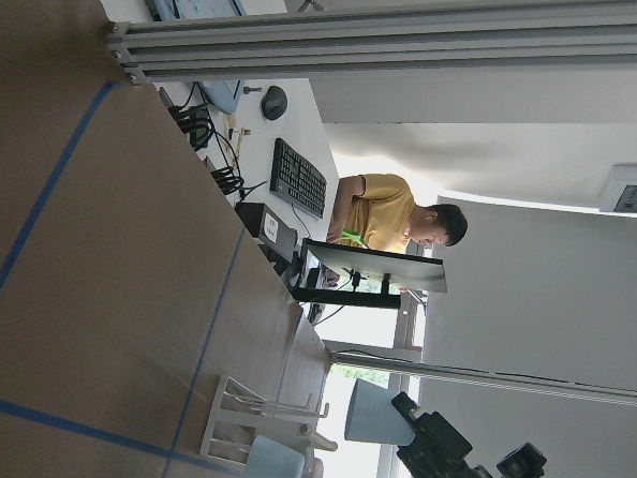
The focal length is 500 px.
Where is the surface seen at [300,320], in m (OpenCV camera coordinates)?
(-0.045, 0.209, 1.268)

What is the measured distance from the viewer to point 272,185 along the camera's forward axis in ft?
4.205

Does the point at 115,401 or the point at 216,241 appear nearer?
the point at 115,401

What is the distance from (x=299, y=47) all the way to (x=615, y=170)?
2.350m

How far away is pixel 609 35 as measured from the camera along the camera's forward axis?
419 millimetres

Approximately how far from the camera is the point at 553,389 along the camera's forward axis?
136.3 cm

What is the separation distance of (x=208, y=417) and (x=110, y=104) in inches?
20.82

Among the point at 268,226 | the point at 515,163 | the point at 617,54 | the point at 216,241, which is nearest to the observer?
the point at 617,54

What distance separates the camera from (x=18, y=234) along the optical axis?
46.2cm

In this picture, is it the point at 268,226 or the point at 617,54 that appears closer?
the point at 617,54

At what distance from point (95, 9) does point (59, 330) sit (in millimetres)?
342

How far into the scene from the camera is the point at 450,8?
0.446 meters

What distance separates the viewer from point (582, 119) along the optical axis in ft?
7.102

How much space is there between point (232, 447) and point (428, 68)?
2.489 ft

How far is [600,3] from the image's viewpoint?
41.1 centimetres

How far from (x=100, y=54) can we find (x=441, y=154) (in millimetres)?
2228

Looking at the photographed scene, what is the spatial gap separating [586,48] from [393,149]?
7.245ft

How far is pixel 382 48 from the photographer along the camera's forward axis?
47.7 centimetres

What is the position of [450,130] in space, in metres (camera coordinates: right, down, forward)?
(0.631, -0.519, 2.382)

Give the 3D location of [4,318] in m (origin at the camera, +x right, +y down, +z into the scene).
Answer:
(-0.286, 0.073, 0.452)

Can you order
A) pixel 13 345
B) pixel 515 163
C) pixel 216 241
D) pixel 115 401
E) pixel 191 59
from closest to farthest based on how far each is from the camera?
1. pixel 13 345
2. pixel 191 59
3. pixel 115 401
4. pixel 216 241
5. pixel 515 163

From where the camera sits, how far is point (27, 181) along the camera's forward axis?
46.7 centimetres

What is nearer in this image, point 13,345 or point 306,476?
point 13,345
